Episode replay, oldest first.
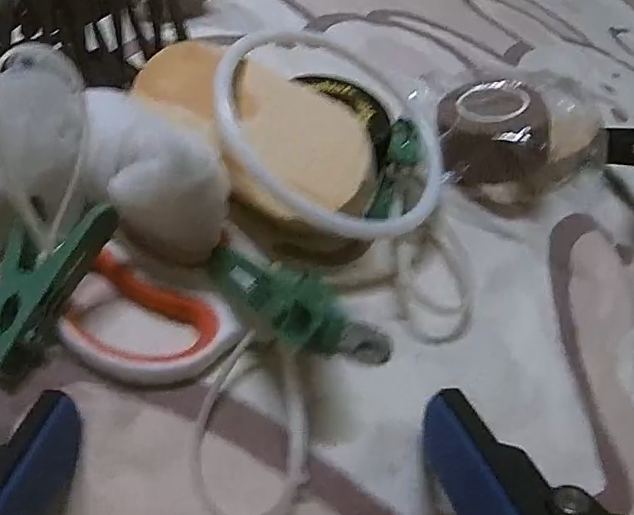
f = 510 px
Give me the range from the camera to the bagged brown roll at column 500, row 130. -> 17.7 cm
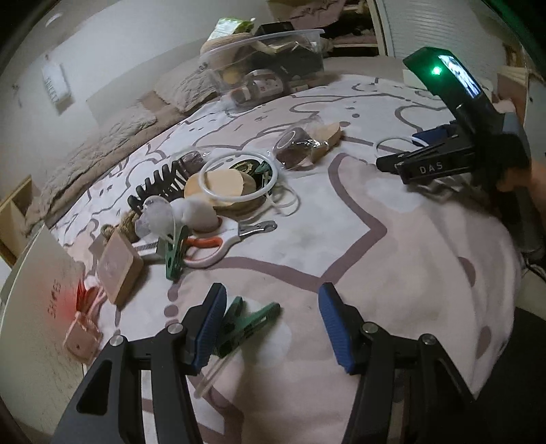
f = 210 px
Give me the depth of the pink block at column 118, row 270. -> 18.0 cm
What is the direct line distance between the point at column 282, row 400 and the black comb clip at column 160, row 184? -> 24.9 cm
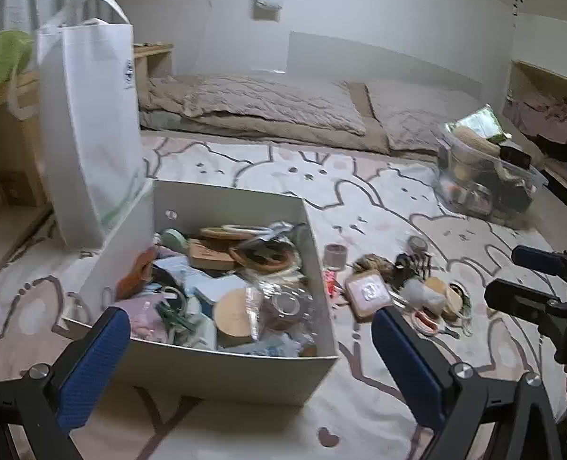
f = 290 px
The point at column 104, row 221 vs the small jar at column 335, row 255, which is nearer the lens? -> The point at column 104, row 221
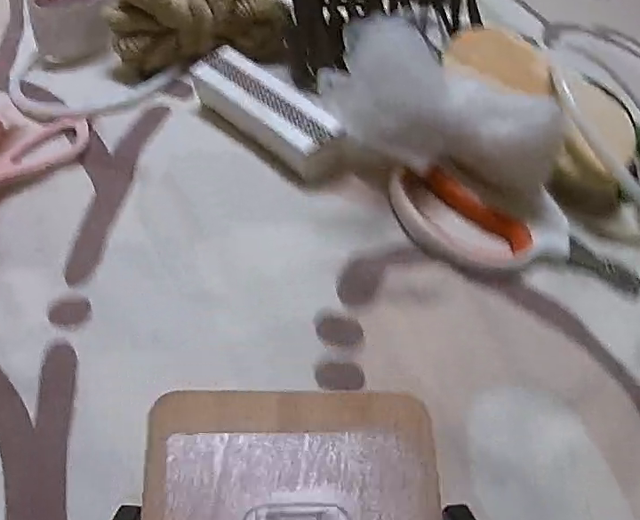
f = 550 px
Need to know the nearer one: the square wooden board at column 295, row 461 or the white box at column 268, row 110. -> The square wooden board
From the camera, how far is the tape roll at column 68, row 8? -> 21.5 cm
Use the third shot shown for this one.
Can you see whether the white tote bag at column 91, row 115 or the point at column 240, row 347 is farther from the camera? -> The white tote bag at column 91, row 115
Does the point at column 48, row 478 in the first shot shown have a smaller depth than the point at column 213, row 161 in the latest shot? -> Yes
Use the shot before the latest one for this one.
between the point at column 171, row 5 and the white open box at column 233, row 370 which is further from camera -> The point at column 171, row 5
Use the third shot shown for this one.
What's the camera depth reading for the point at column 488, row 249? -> 63.4 cm
